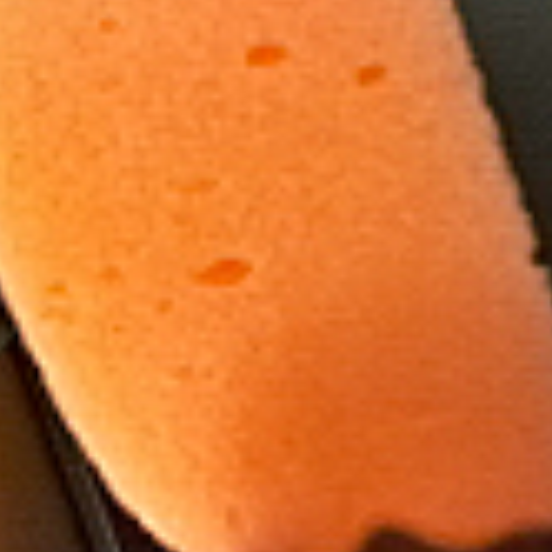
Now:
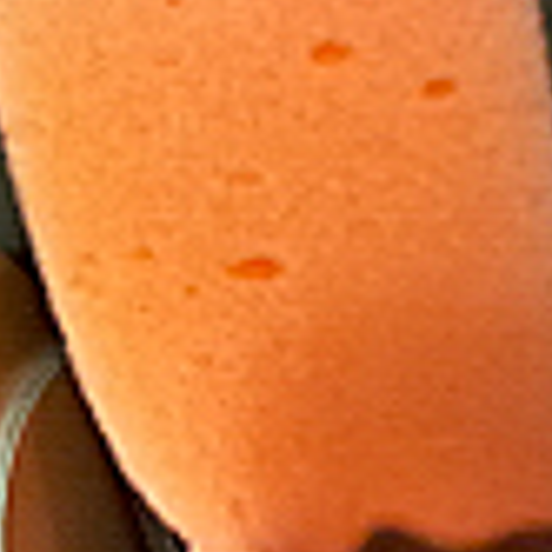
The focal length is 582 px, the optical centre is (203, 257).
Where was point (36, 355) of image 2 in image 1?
out of view
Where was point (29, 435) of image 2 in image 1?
out of view
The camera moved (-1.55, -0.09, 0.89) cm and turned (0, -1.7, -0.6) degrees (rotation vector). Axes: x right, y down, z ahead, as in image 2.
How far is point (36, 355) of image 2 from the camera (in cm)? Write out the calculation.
Same point in image 1: out of view, so can't triangulate
Depth by eye ≈ 16.0 cm
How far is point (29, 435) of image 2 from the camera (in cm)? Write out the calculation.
Same point in image 1: out of view, so can't triangulate
Depth by eye ≈ 15.2 cm
